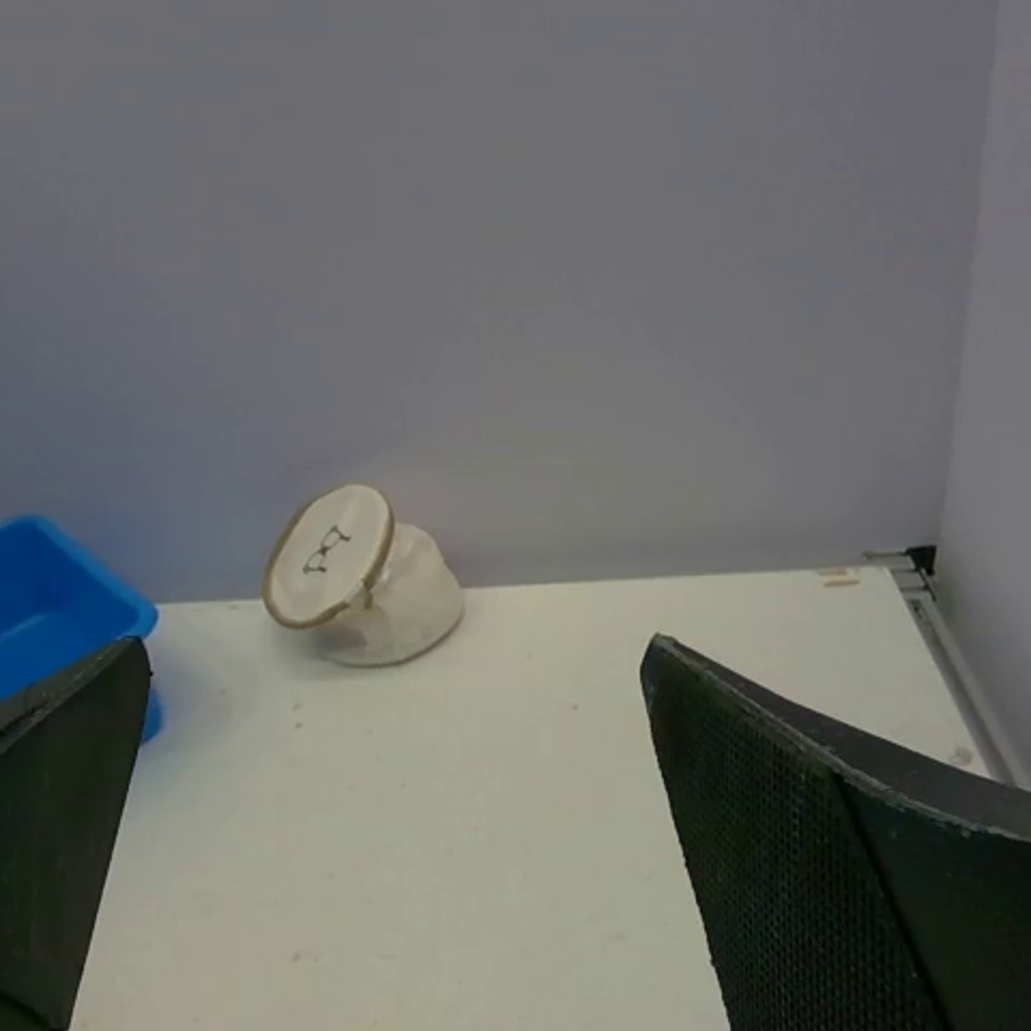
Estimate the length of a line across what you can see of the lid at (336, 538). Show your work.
Physical span ≈ 15.9 cm
Endpoints: (292, 628), (363, 486)
Apparent span = √((363 - 292)² + (628 - 486)²) = 159 px
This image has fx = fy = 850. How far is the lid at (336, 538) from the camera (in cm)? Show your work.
Distance = focal length · physical span / apparent span = 850 · 15.9 / 159 = 85.0 cm
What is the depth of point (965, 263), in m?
0.682
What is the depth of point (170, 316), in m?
0.856
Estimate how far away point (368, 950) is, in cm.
56.0
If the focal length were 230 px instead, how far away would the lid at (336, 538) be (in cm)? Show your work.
Distance = focal length · physical span / apparent span = 230 · 15.9 / 159 = 23.0 cm
